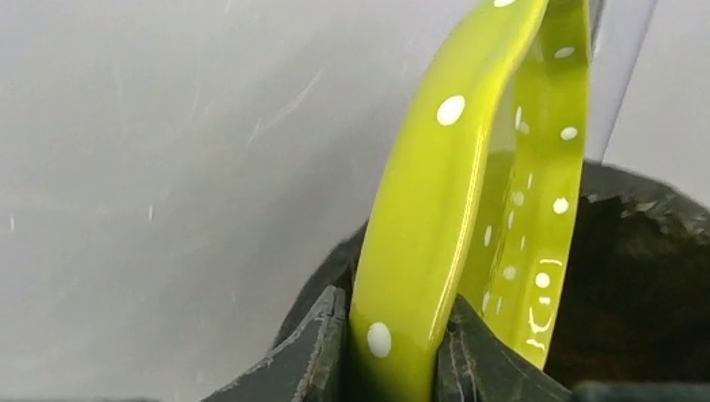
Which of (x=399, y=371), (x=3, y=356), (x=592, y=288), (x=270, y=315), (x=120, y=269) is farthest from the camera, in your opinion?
(x=270, y=315)

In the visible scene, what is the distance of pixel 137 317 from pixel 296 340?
195mm

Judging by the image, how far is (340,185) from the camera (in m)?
0.353

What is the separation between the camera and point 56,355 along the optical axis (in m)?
0.253

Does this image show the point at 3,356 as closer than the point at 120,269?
Yes

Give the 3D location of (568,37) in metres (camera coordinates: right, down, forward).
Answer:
(0.082, -0.062, 0.221)

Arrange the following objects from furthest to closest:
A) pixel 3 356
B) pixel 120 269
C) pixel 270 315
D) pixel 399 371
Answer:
1. pixel 270 315
2. pixel 120 269
3. pixel 3 356
4. pixel 399 371

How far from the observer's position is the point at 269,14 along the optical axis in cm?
24.8

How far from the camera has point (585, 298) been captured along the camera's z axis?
0.346 metres

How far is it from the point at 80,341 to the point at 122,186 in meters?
0.076

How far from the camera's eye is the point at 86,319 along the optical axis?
0.256 metres

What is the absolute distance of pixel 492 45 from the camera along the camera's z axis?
12.9 cm

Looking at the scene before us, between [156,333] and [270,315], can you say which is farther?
[270,315]

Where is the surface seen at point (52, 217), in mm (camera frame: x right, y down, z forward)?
(-108, 6, 220)

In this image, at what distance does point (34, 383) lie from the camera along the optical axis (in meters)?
0.253

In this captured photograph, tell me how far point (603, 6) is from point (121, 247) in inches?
16.92

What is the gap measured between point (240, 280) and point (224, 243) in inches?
1.36

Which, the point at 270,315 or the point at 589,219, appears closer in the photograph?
the point at 589,219

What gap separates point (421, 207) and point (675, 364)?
277 millimetres

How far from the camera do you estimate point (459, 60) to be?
0.426 feet

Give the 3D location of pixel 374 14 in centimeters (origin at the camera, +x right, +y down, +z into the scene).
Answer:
(1.0, -9.3, 29.7)

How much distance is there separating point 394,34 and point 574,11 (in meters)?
0.127

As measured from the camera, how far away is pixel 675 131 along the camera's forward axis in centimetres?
52.4
